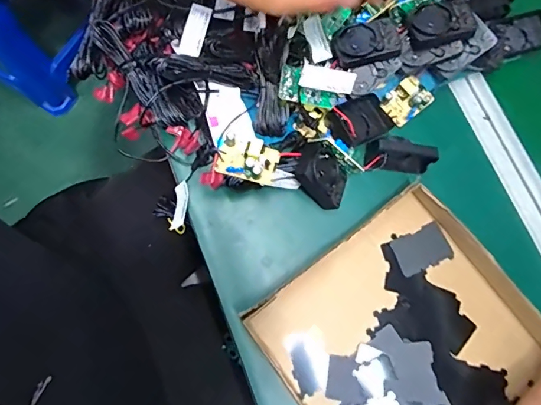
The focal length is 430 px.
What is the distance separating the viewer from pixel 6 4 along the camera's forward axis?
81.8cm

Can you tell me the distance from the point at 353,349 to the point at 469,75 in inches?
11.95

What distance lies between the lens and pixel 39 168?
121.7cm

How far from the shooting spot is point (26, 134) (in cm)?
117.2

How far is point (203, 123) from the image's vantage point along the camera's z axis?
375mm

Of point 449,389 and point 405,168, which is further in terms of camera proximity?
point 405,168

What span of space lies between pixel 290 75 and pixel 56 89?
93.4cm

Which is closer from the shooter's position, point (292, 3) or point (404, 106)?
point (292, 3)

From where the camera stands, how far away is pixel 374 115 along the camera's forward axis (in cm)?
41.8

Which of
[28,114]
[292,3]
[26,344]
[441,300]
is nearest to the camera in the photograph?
[292,3]

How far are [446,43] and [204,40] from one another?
0.228 m

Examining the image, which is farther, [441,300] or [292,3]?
[441,300]

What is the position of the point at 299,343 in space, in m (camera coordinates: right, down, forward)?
(0.025, 0.120, 0.398)

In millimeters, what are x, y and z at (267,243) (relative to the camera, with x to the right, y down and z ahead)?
(-3, 35, 416)

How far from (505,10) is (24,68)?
998mm

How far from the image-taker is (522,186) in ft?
1.457

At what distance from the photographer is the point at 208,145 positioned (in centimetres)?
37.7

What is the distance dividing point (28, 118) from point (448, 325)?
1.170 m

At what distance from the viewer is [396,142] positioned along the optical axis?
0.396 meters

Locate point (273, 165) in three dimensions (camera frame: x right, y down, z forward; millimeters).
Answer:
(3, -35, 379)

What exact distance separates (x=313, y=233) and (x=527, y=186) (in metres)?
0.225

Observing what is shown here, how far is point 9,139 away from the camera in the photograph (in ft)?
3.795

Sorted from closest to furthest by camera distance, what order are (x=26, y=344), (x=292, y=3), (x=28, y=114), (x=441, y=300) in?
(x=292, y=3)
(x=26, y=344)
(x=441, y=300)
(x=28, y=114)
